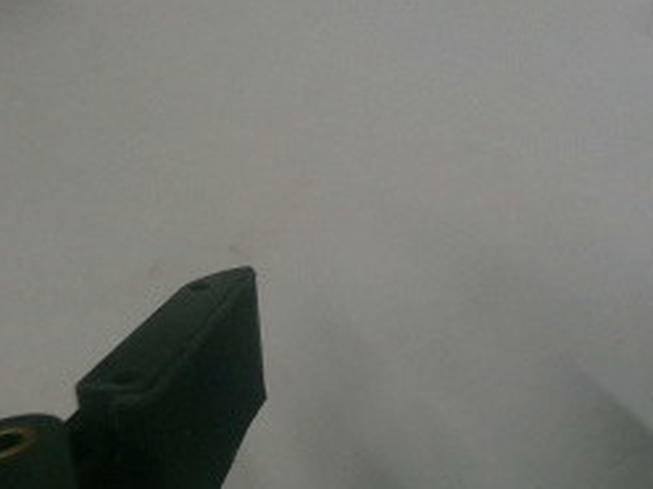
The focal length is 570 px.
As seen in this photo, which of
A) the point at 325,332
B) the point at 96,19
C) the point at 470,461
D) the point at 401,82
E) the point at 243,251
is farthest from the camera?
the point at 96,19

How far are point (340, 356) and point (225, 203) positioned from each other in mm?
66

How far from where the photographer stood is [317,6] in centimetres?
23.6

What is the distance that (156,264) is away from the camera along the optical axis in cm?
16.6

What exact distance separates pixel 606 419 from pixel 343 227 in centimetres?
8.1

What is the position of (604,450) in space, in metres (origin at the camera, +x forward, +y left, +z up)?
(0.102, -0.053, -0.040)

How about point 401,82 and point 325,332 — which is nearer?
point 325,332

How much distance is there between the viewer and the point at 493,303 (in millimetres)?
129

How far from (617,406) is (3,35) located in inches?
11.74

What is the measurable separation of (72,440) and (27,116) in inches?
7.85

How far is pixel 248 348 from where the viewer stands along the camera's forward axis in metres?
0.089

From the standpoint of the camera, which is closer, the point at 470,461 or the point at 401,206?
the point at 470,461

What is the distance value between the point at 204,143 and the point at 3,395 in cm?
9.2

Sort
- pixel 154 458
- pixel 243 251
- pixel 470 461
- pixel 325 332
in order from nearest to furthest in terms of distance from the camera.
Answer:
pixel 154 458, pixel 470 461, pixel 325 332, pixel 243 251

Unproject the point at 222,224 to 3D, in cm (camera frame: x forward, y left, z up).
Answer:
(16.9, 2.9, 0.5)

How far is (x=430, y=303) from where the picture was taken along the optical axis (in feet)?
0.438

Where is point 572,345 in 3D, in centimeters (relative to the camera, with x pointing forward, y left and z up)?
(11.7, -5.3, -2.2)

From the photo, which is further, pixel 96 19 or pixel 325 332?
pixel 96 19

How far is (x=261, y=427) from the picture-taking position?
12.5 centimetres

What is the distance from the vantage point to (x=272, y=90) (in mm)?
205

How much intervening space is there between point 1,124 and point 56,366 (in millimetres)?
124

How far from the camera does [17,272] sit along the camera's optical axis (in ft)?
0.586

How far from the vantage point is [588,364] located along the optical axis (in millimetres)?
113
